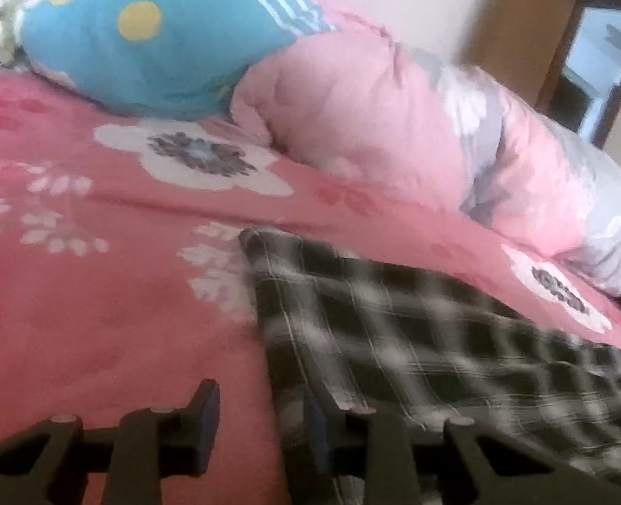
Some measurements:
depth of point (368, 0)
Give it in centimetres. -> 240.9 centimetres.
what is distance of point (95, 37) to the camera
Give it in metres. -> 0.483 metres.
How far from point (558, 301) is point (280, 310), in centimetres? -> 56.6 centimetres.
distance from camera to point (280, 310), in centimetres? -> 24.6 centimetres.
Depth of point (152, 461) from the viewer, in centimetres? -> 7.3 centimetres.
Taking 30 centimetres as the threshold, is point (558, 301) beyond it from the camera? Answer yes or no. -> Yes.
